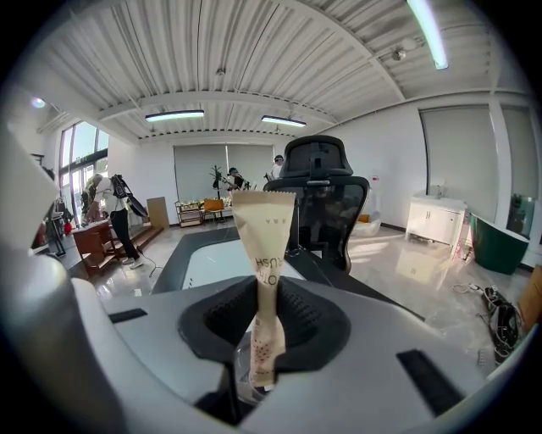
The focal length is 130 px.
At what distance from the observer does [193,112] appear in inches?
72.35

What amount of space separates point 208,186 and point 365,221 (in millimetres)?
4422

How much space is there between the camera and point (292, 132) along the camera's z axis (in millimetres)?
4076

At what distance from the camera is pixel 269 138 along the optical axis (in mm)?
4151

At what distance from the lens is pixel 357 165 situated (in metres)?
2.789

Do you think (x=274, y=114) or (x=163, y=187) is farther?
(x=163, y=187)

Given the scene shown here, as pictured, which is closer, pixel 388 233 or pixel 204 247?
pixel 204 247

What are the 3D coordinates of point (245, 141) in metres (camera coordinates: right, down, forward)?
(-0.852, -2.472, 3.902)

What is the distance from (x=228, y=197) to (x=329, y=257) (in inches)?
151.56

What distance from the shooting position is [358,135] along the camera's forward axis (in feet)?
8.416

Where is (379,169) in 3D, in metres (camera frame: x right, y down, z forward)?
(2.516, -1.051, 2.318)

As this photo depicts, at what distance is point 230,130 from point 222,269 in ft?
14.696

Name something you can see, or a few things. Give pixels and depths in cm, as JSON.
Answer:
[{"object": "office chair", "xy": [317, 200], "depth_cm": 56.2}]

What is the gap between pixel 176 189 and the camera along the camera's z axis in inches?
137.30

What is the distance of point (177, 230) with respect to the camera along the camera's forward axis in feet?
10.454

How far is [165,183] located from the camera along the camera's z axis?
3285 mm

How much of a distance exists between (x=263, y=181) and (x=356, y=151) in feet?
10.014

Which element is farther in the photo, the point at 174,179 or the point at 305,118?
the point at 174,179
